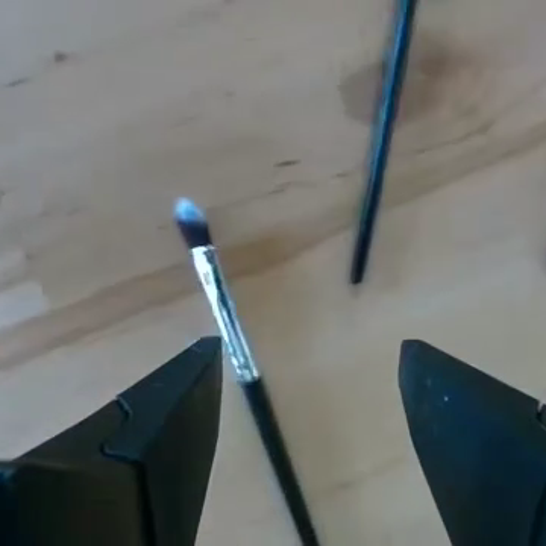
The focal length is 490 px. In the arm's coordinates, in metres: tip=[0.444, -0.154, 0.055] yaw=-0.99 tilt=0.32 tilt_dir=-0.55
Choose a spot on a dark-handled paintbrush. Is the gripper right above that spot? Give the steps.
Dark-handled paintbrush: at (217, 304)
Spot straight below the gripper: (264, 317)
Offset right in the picture ≈ -0.013 m
Offset up in the picture ≈ 0.005 m
Picture right, in the arm's axes = (cos(yaw), sin(yaw)) = (cos(-0.99), sin(-0.99)) = (0.549, -0.836)
Picture up, in the arm's axes = (-sin(yaw), cos(yaw)) = (0.836, 0.549)
Move = offset right × picture right + offset up × picture up = -0.013 × (0.549, -0.836) + 0.005 × (0.836, 0.549) = (-0.003, 0.014) m
New position = tip + move = (0.444, -0.154) + (-0.003, 0.014) = (0.441, -0.140) m
Length of the move = √((-0.003)² + 0.014²) = 0.014 m
Lined up (within 0.02 m)? 0.014 < 0.02, so yes
